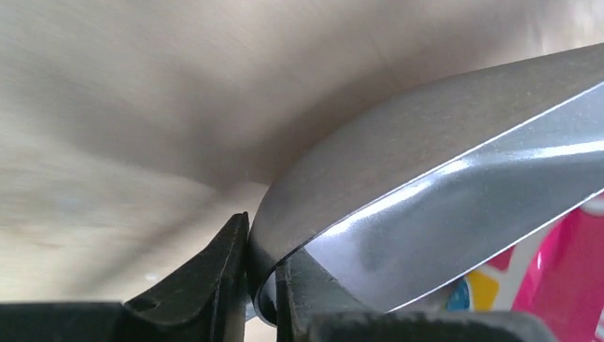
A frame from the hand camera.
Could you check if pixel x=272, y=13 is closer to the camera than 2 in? no
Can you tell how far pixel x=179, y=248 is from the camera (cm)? roughly 16.9 cm
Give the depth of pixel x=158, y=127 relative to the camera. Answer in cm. roughly 11.6 cm
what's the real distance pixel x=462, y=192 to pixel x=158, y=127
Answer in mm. roughly 114 mm
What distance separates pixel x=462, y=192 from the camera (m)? roughly 0.158 m
